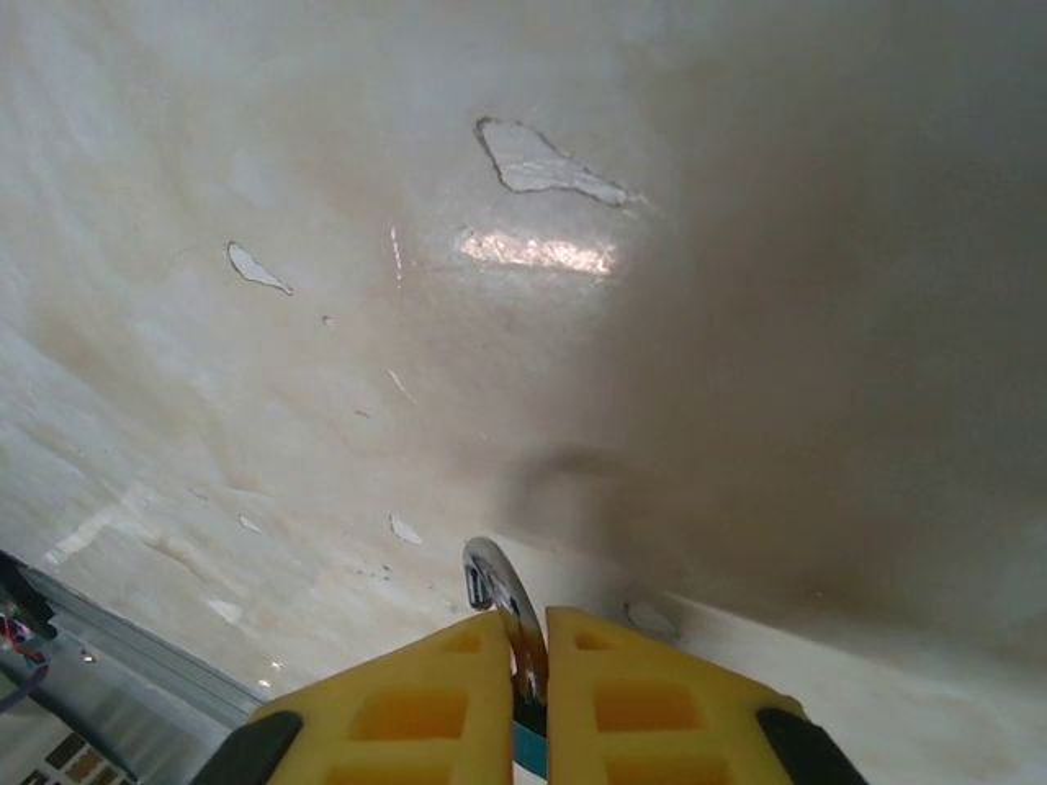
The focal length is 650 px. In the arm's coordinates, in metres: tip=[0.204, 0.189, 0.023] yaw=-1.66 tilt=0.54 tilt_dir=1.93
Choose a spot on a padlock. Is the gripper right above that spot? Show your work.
Padlock: pixel (498, 591)
Spot straight below the gripper: (571, 568)
Error right in the picture ≈ -0.006 m
Error up in the picture ≈ 0.008 m (measured parallel to the ground, though from here the point appears below the landing spot)
Picture right, in the arm's axes = (cos(yaw), sin(yaw)) = (cos(-1.66), sin(-1.66)) = (-0.089, -0.996)
Picture up, in the arm's axes = (-sin(yaw), cos(yaw)) = (0.996, -0.089)
Move = error right × picture right + error up × picture up = -0.006 × (-0.089, -0.996) + 0.008 × (0.996, -0.089) = (0.009, 0.005) m
New position = tip + move = (0.204, 0.189) + (0.009, 0.005) = (0.213, 0.194) m
Length of the move = √(0.009² + 0.005²) = 0.010 m
Lined up (within 0.02 m)? 0.010 < 0.02, so yes
